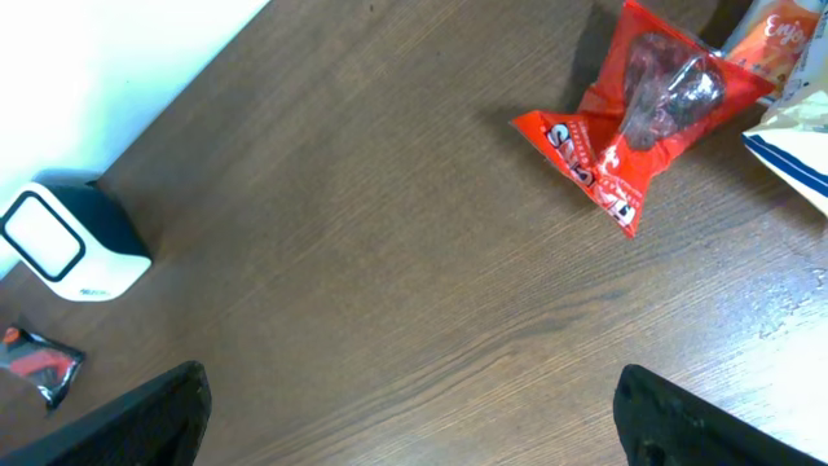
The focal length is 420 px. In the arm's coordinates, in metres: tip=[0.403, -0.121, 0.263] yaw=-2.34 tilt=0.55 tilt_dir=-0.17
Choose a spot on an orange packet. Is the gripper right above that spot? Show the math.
Orange packet: pixel (766, 44)
Going straight down, the gripper lands at: (518, 280)
Error right in the picture: about 0.160 m
Error up in the picture: about 0.161 m
Picture right, in the arm's axes = (cos(yaw), sin(yaw)) = (cos(-2.34), sin(-2.34)) = (-0.696, -0.718)
Picture up, in the arm's axes = (-sin(yaw), cos(yaw)) = (0.718, -0.696)
Move = error right * picture right + error up * picture up = 0.160 * (-0.696, -0.718) + 0.161 * (0.718, -0.696) = (0.004, -0.227) m
New position = tip + move = (0.403, -0.121) + (0.004, -0.227) = (0.407, -0.348) m
Distance to move = sqrt(0.004^2 + (-0.227)^2) = 0.227 m
Lined up (within 0.02 m)? 0.227 >= 0.02, so no
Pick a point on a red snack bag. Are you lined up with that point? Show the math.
Red snack bag: pixel (668, 91)
Going straight down, the gripper lands at: (518, 280)
Error right in the picture: about 0.102 m
Error up in the picture: about 0.133 m
Picture right, in the arm's axes = (cos(yaw), sin(yaw)) = (cos(-2.34), sin(-2.34)) = (-0.696, -0.718)
Picture up, in the arm's axes = (-sin(yaw), cos(yaw)) = (0.718, -0.696)
Move = error right * picture right + error up * picture up = 0.102 * (-0.696, -0.718) + 0.133 * (0.718, -0.696) = (0.025, -0.166) m
New position = tip + move = (0.403, -0.121) + (0.025, -0.166) = (0.428, -0.287) m
Distance to move = sqrt(0.025^2 + (-0.166)^2) = 0.168 m
Lined up (within 0.02 m)? 0.168 >= 0.02, so no
